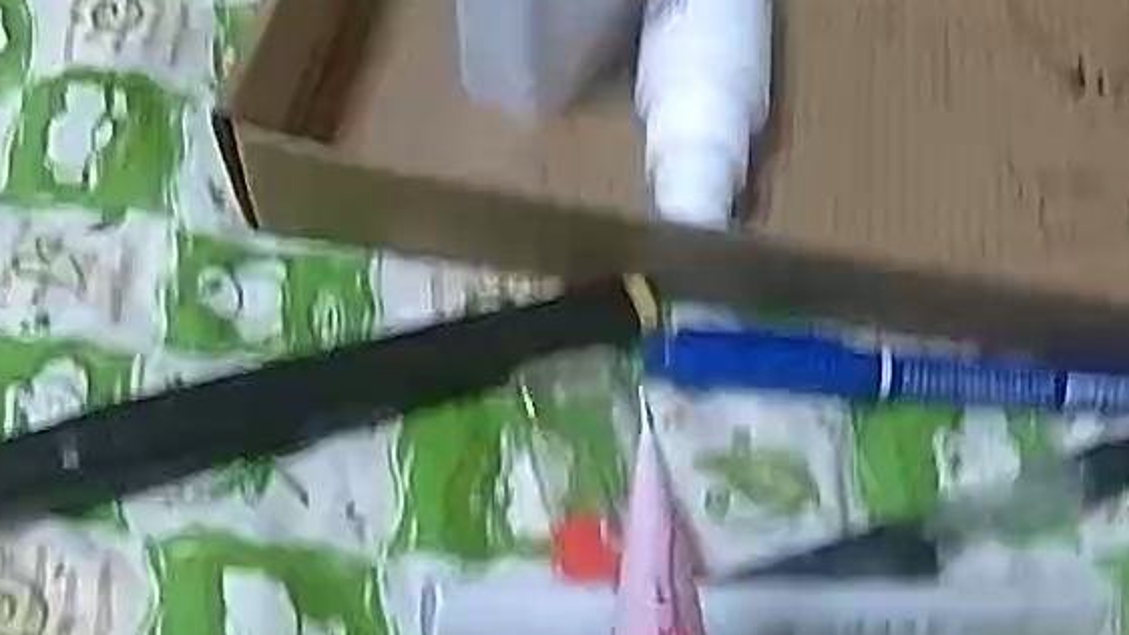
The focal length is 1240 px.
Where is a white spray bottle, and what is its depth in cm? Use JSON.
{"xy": [706, 55], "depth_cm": 26.1}
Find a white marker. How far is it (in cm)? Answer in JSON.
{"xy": [856, 617], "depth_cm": 21.5}
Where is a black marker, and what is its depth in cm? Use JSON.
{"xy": [274, 406], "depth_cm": 21.6}
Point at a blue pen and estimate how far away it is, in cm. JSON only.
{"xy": [957, 376], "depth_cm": 25.1}
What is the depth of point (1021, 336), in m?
0.25
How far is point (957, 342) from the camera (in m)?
0.26
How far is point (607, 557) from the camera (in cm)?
22.2
